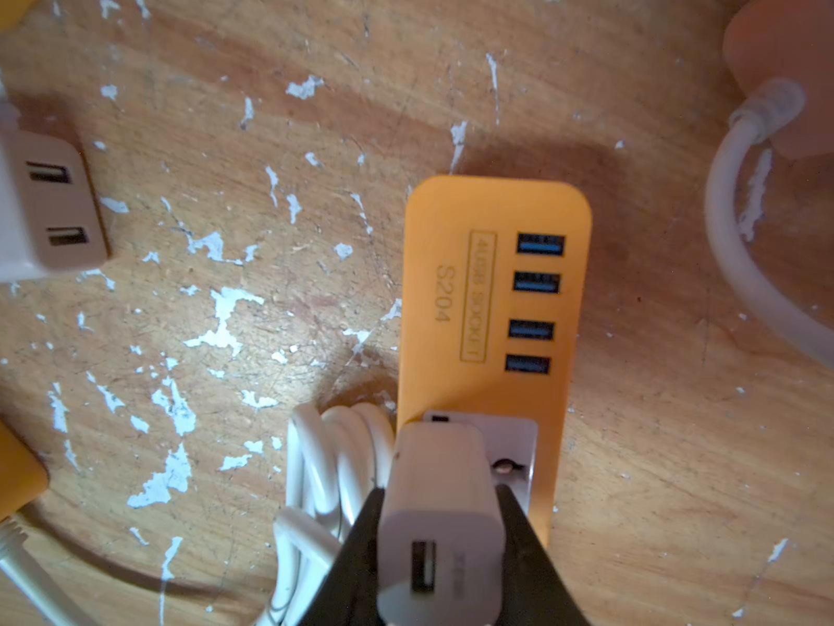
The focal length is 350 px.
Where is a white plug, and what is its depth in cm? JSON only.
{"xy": [441, 531], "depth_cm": 6.7}
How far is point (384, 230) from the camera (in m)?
0.123
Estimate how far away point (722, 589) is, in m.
0.153
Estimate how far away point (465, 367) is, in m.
0.099
